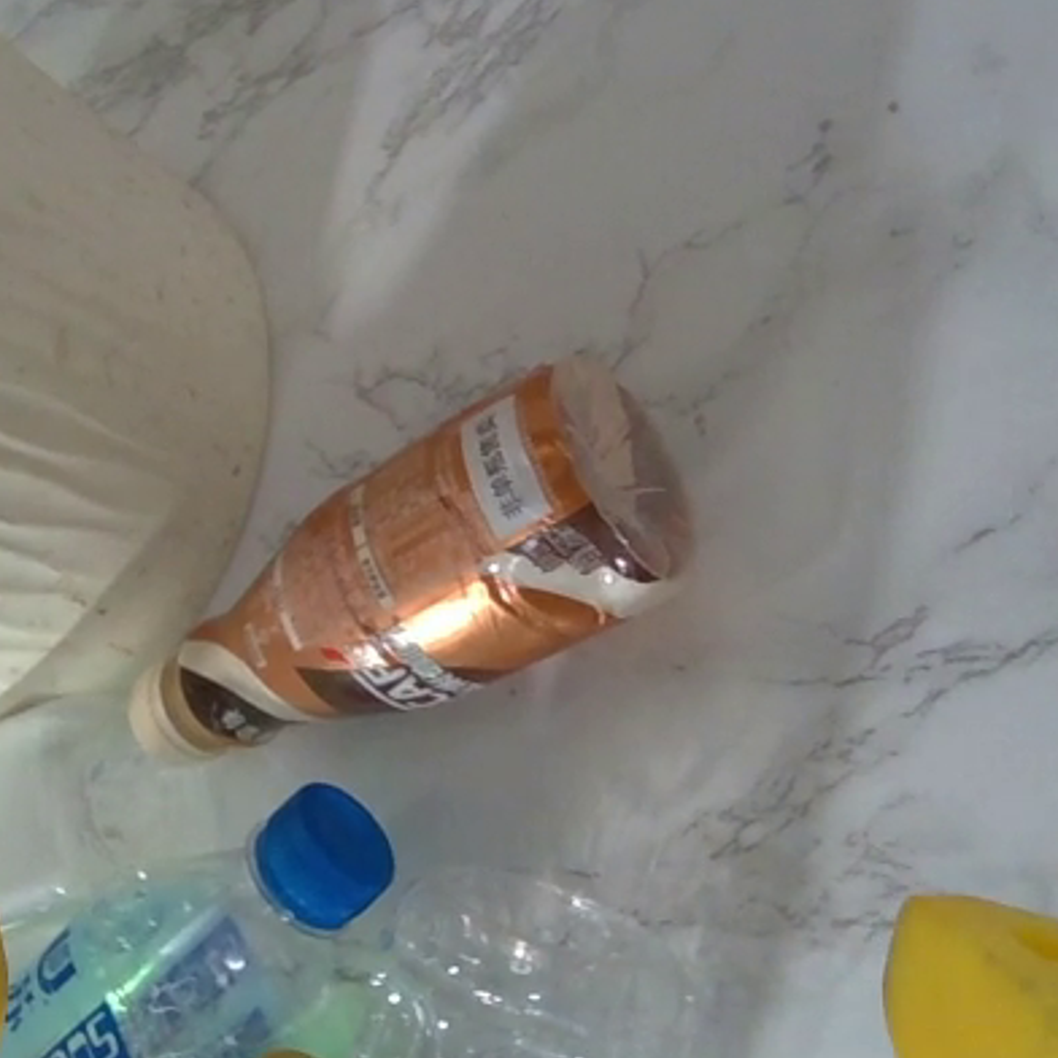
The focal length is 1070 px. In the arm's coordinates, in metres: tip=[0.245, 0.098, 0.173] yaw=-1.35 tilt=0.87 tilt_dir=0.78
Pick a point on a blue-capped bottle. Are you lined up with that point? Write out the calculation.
Blue-capped bottle: at (203, 967)
Spot straight below the gripper: (852, 886)
Offset right in the picture ≈ -0.146 m
Offset up in the picture ≈ -0.021 m
Picture right, in the arm's axes = (cos(yaw), sin(yaw)) = (cos(-1.35), sin(-1.35)) = (0.219, -0.976)
Picture up, in the arm's axes = (-sin(yaw), cos(yaw)) = (0.976, 0.219)
Move = offset right × picture right + offset up × picture up = -0.146 × (0.219, -0.976) + (-0.021) × (0.976, 0.219) = (-0.052, 0.138) m
Target = tip + move = (0.245, 0.098) + (-0.052, 0.138) = (0.193, 0.236) m
Distance to move = √((-0.052)² + 0.138²) = 0.147 m
Lined up (within 0.02 m)? 0.147 ≥ 0.02, so no
